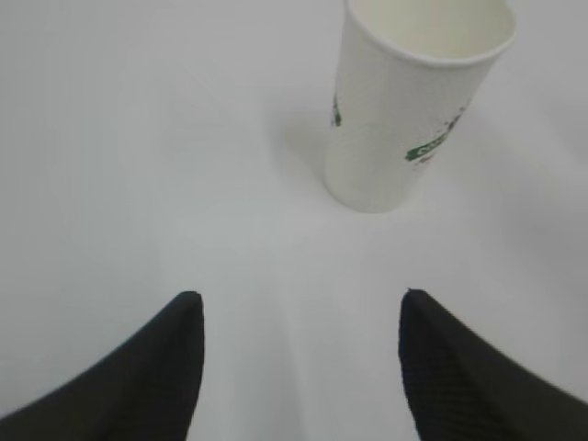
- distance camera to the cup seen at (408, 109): 7.9 inches
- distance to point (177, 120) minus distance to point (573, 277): 2.0 inches
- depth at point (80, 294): 8.8 inches
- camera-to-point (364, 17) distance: 9.3 inches
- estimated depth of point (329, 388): 8.1 inches
